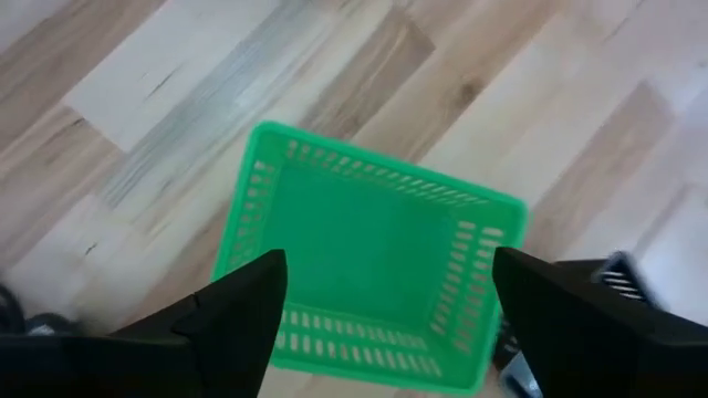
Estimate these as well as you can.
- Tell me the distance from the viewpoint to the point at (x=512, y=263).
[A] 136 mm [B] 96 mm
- B
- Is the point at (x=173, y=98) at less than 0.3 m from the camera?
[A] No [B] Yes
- B
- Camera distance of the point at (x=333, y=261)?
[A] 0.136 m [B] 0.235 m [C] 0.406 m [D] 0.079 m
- B
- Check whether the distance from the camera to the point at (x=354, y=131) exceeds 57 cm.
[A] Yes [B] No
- B
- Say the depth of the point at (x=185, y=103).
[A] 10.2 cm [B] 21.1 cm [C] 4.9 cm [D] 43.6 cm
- B
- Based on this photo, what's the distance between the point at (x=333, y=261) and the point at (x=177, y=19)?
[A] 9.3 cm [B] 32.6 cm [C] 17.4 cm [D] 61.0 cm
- C
